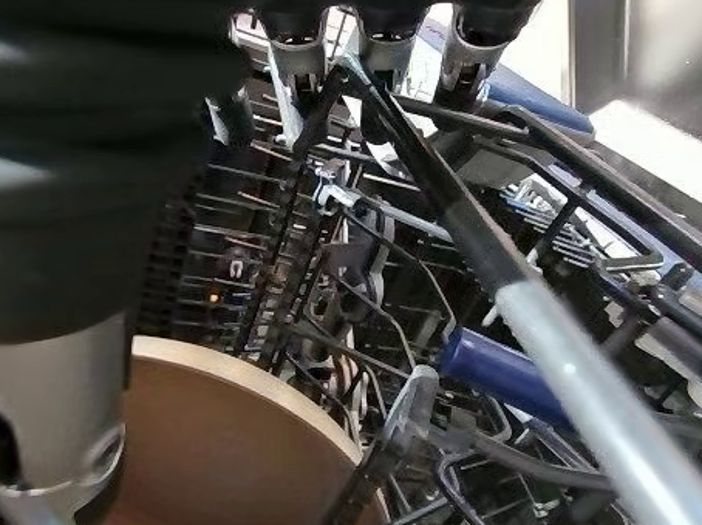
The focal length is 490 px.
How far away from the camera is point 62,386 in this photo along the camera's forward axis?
0.219 feet

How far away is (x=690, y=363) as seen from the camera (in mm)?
117

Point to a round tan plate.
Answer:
[229,491]

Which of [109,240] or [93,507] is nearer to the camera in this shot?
[109,240]

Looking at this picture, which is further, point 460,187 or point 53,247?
point 460,187

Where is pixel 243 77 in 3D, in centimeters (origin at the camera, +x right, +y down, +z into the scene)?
(-1.3, -2.3, 6.0)

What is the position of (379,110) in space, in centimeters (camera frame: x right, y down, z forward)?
(0.7, -3.9, 12.8)

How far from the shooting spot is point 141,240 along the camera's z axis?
0.202ft

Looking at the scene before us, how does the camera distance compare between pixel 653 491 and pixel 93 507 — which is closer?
pixel 653 491

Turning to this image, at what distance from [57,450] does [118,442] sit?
0.011 m

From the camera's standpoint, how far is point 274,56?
14.7cm

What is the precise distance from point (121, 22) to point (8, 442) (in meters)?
0.063

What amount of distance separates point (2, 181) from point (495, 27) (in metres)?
0.114

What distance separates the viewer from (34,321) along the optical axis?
0.058m

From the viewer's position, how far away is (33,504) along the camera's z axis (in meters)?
0.077

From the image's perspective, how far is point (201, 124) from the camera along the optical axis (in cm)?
6.1

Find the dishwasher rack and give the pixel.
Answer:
(572, 345)

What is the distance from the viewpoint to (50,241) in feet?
0.173

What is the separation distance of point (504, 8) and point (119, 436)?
0.099m
